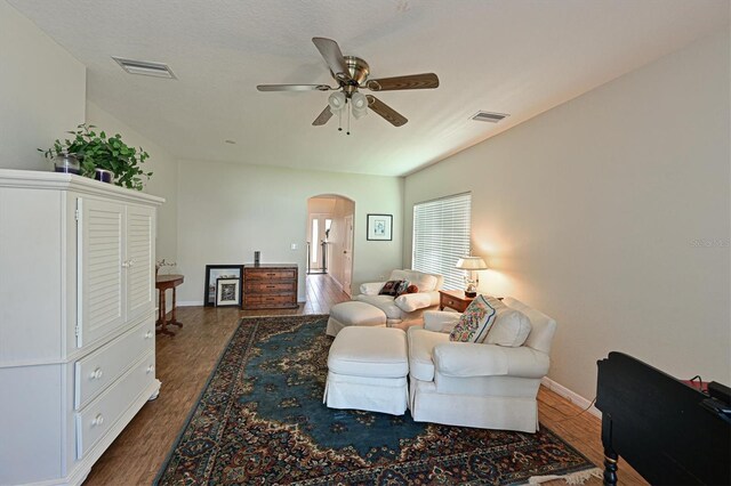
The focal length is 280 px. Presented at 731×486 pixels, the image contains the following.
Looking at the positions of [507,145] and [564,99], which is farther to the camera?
[507,145]

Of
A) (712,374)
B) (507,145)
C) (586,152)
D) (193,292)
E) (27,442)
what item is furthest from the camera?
(193,292)

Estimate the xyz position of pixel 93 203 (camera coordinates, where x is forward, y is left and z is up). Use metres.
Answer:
(1.60, 1.53, 0.22)

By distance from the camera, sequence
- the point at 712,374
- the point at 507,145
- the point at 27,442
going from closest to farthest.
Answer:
1. the point at 27,442
2. the point at 712,374
3. the point at 507,145

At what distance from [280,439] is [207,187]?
487cm

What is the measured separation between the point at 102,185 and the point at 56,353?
0.90 meters

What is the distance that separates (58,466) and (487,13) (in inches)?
131

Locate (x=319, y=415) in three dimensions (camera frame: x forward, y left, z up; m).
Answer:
(2.23, 0.36, -1.36)

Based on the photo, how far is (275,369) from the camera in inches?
117

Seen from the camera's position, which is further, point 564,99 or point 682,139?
point 564,99

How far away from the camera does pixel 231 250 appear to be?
5617 mm

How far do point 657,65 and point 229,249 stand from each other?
613cm

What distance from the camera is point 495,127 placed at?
11.0 ft

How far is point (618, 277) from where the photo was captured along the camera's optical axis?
228cm

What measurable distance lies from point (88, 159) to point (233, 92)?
1.32 m

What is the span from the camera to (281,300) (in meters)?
5.41

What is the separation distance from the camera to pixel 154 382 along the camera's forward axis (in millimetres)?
2387

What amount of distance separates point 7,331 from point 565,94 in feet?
13.5

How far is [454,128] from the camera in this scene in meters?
3.41

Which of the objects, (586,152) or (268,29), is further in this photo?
(586,152)

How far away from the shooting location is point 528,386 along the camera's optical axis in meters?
2.09

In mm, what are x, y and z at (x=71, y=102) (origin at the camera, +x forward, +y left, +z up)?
(2170, 2245, 1077)

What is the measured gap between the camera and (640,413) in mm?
1105
